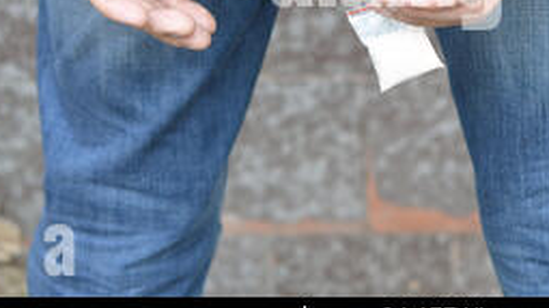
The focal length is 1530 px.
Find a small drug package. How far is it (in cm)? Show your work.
Location: (395, 46)
Edges: (349, 11), (425, 72)
Size in pixels = √((425 - 349)² + (72 - 11)²) = 97 px
Physical size ≈ 5.7 cm
Depth = focal length · physical size / size in pixels = 1530 · 5.7 / 97 = 89.9 cm
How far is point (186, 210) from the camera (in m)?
1.018
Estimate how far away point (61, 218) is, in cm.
101.7
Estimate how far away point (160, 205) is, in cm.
100.6
